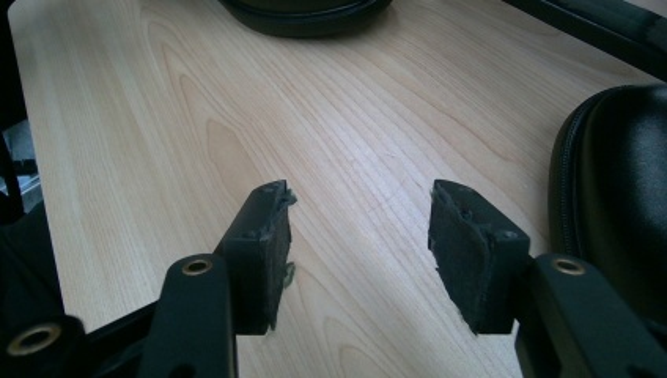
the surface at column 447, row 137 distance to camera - 0.202 m
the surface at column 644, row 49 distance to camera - 0.193 m
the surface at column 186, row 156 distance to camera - 0.232 m
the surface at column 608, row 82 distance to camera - 0.199 m
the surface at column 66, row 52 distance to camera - 0.314 m
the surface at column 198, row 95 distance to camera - 0.256 m
